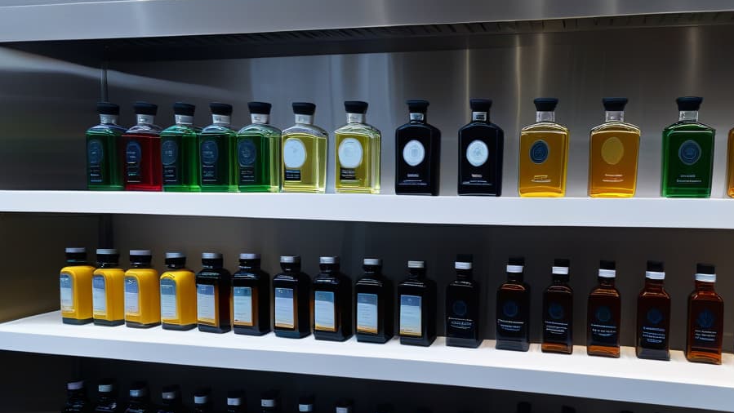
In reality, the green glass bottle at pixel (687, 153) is 0.2 feet wide.
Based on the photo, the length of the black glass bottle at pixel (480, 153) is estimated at 0.5 feet.
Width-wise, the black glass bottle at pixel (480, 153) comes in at 0.2 feet.
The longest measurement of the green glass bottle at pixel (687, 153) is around 0.5 feet.
